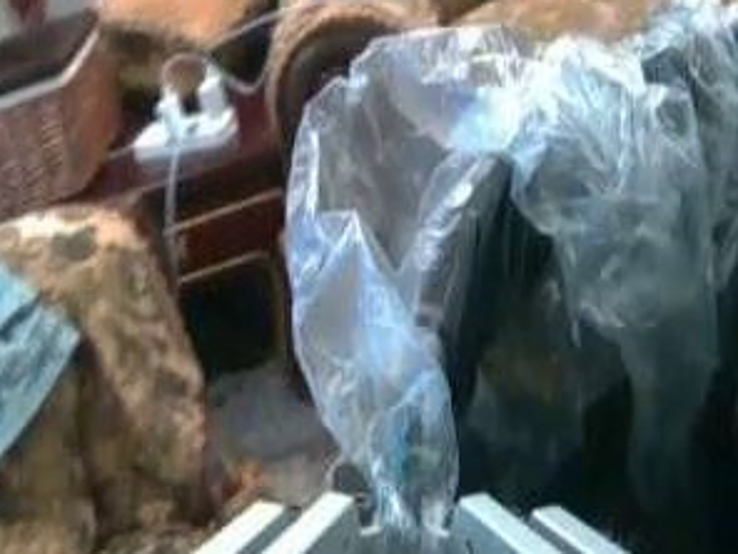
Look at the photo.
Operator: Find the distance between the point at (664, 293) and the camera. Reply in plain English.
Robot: The image puts the point at (664, 293) at a depth of 199mm.
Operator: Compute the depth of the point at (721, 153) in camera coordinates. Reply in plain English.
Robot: Looking through the camera, the point at (721, 153) is about 211mm away.
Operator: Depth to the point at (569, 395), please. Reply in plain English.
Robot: The distance between the lens and the point at (569, 395) is 197mm.
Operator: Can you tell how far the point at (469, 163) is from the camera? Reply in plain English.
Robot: The camera sees the point at (469, 163) at a depth of 194mm.
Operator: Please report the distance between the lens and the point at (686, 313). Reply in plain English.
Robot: The distance from the camera to the point at (686, 313) is 201mm.
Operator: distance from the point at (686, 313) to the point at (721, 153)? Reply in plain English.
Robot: Between the point at (686, 313) and the point at (721, 153), the distance is 35mm.
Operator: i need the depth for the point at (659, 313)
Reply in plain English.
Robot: The camera is separated from the point at (659, 313) by 199mm.
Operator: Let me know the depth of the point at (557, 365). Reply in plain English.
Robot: The distance from the camera to the point at (557, 365) comes out to 196mm.
